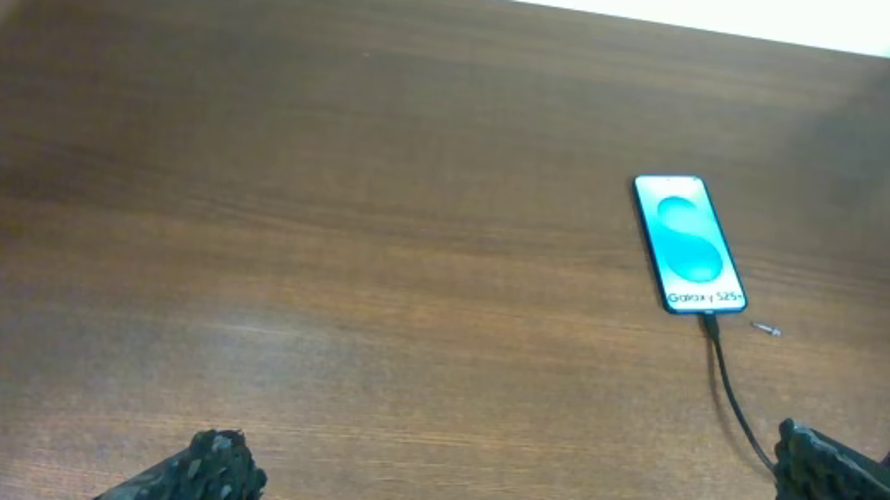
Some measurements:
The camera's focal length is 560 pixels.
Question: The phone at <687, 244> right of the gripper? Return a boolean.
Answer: True

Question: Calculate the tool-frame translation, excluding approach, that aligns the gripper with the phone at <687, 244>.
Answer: Right: 6.1 inches; down: 5.5 inches.

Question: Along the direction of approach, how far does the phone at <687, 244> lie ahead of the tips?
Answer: 15.7 inches.

